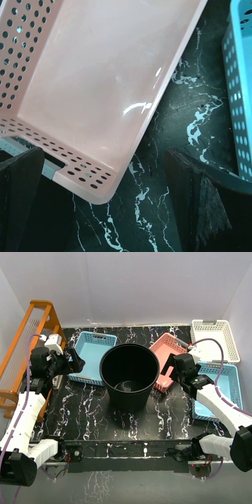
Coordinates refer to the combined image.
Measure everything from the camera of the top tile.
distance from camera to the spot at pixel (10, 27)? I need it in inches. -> 9.6 inches
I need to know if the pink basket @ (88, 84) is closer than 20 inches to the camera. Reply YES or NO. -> YES
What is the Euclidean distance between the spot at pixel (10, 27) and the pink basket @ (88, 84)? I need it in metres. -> 0.116 metres
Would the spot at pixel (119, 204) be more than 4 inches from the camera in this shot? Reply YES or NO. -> YES
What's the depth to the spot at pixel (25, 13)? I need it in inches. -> 10.0 inches
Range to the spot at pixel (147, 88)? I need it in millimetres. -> 273 millimetres
